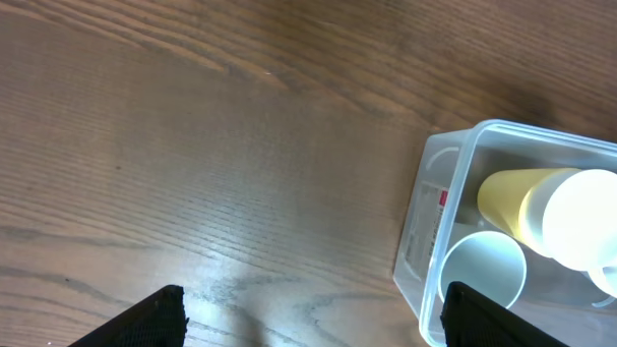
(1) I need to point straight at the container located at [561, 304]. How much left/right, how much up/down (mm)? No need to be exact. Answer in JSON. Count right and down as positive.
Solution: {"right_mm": 298, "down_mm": 223}
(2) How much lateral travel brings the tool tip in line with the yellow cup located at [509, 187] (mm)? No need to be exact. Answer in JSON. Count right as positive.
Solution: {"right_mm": 177}
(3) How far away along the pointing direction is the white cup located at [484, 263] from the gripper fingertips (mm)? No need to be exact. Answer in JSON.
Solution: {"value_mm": 156}
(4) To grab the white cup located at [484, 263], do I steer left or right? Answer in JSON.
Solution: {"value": "right"}
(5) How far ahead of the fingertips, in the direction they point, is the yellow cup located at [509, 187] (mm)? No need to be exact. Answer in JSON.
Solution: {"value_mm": 185}
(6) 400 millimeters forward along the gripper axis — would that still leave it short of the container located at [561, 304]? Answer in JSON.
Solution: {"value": false}
